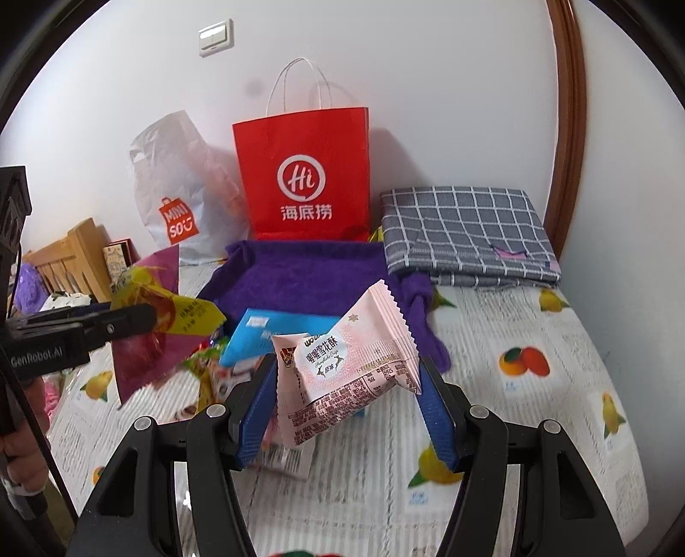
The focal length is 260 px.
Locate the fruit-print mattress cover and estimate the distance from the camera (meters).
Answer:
(534, 411), 0.224 meters

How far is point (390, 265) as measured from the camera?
39.9 cm

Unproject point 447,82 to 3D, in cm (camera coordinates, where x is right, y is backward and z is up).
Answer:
(20.1, -38.2, 42.5)

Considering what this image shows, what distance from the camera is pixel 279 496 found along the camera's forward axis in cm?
18.1

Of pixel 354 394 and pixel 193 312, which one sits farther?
pixel 193 312

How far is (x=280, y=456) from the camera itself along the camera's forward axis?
20.1 cm

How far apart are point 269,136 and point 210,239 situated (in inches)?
9.12

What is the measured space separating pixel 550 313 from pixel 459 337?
0.624 feet

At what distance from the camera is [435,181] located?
51.8cm

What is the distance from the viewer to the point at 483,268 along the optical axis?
37.7 centimetres

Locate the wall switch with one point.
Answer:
(215, 37)

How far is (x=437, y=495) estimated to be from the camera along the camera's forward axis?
0.176 metres

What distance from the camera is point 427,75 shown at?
37.9cm

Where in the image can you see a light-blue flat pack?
(274, 338)

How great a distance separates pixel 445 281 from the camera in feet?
1.323

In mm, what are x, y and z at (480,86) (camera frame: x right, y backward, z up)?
(276, -372, 427)

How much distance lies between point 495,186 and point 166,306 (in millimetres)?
634

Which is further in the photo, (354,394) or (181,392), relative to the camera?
(181,392)

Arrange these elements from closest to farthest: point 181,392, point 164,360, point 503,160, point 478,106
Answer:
point 164,360, point 181,392, point 478,106, point 503,160

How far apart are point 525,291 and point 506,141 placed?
1.103ft
